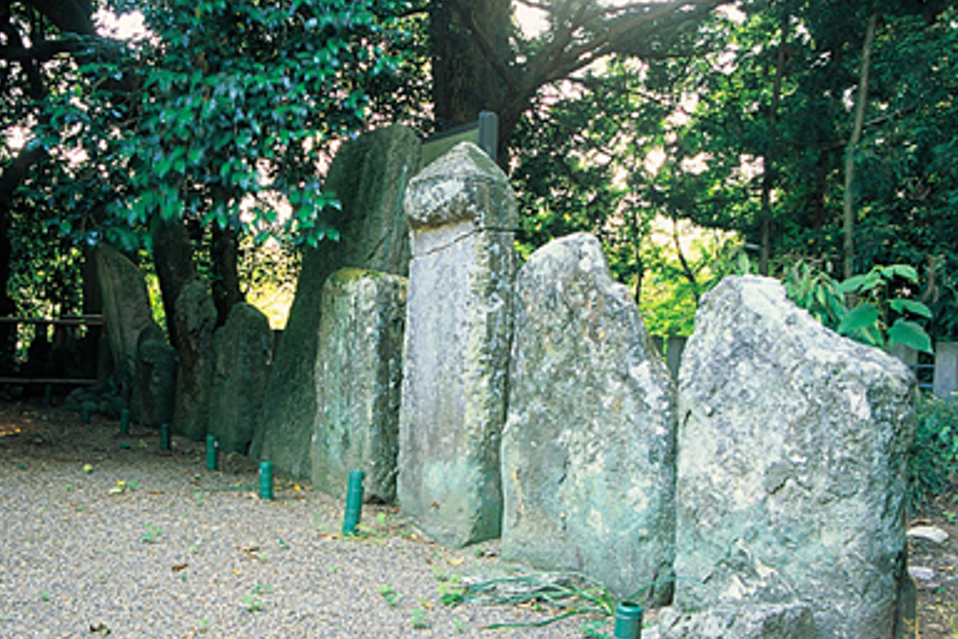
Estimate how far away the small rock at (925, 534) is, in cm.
521.1
